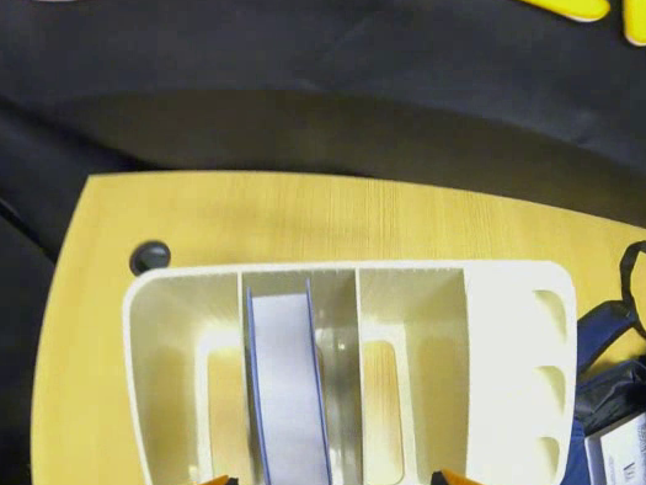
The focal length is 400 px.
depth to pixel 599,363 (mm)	387
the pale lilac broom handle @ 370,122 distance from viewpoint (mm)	not visible
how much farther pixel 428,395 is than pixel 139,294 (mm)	88
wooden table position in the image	163,217
